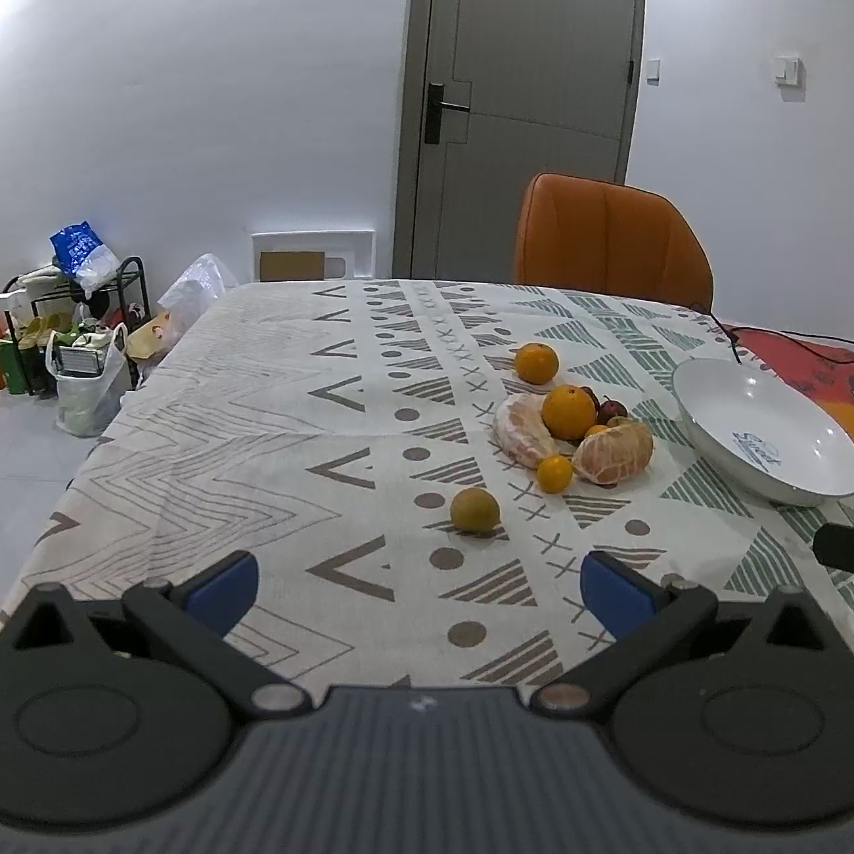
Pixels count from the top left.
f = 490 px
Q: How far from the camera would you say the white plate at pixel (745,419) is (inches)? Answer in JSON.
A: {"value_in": 15.6}
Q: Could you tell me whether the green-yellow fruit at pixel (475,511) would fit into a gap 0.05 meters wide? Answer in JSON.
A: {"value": true}
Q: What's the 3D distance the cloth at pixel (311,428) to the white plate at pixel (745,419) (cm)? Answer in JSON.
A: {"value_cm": 39.4}
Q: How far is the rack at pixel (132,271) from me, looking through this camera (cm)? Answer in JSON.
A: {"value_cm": 157.4}
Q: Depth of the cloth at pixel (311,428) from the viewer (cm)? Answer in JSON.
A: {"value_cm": 34.2}
